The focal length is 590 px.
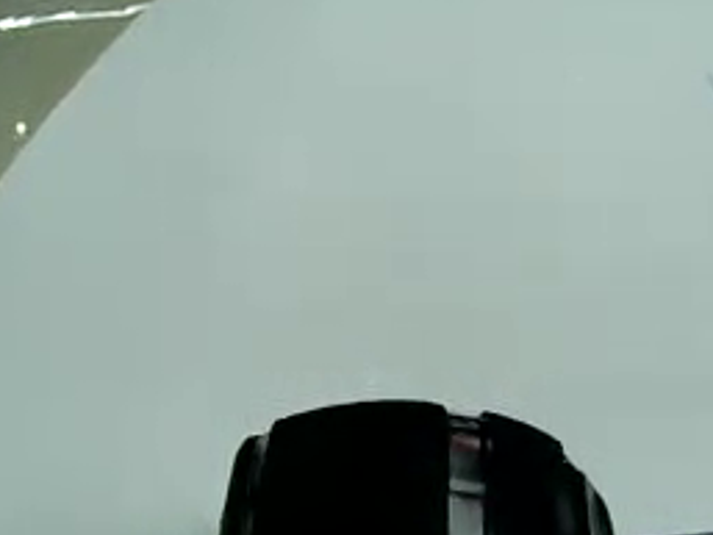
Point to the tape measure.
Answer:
(411, 533)

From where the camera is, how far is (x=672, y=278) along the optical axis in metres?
0.235

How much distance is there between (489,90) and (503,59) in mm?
43

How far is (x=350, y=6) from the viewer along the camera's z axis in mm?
420

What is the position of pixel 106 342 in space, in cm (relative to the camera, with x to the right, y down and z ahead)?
(-10.3, 3.0, 22.5)

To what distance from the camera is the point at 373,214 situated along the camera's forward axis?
26.6 centimetres

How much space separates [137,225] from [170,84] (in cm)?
13.0

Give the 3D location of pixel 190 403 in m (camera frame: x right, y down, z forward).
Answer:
(-0.062, 0.049, 0.206)

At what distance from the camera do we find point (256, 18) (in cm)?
41.4

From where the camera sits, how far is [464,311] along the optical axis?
0.749 ft

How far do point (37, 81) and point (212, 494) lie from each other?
7.669 ft

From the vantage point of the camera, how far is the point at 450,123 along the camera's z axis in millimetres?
313

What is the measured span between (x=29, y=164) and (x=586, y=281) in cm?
30.9

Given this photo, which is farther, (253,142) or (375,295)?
(253,142)

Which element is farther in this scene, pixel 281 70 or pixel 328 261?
pixel 281 70

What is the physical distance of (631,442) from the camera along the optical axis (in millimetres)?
186

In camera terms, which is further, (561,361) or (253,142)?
(253,142)

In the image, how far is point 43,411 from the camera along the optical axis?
0.205m
